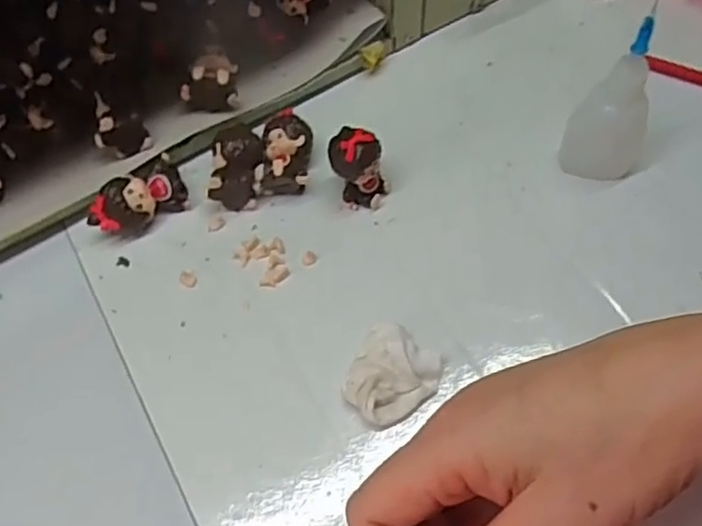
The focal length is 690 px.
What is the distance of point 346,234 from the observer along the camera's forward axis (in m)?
0.328

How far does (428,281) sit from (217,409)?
10.8cm

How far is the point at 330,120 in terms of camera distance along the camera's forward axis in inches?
14.07

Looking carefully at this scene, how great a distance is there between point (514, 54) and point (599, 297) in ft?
0.494

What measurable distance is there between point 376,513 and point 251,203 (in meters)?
0.172

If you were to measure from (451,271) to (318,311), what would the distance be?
0.208 feet

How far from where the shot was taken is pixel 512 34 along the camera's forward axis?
1.250 feet

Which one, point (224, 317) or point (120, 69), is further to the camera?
point (120, 69)

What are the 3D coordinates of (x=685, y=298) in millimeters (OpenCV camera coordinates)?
(150, 16, 302)

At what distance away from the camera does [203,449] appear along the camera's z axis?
0.286 m

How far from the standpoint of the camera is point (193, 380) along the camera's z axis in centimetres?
29.9

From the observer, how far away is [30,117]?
1.073ft

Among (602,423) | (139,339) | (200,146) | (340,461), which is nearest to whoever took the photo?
(602,423)

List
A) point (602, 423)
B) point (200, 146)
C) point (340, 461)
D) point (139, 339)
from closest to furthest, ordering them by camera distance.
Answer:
point (602, 423) → point (340, 461) → point (139, 339) → point (200, 146)

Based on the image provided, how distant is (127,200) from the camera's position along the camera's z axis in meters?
0.318

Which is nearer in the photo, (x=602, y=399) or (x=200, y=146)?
(x=602, y=399)

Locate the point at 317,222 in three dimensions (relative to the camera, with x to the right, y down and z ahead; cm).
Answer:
(-1.6, -2.0, 33.2)

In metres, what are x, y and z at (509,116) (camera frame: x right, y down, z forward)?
(0.083, -0.077, 0.356)

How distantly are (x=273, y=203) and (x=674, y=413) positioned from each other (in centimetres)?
20.9

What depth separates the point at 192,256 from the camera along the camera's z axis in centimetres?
32.7

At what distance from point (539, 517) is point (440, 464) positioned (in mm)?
32

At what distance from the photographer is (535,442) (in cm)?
19.4

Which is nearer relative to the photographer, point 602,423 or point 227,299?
point 602,423
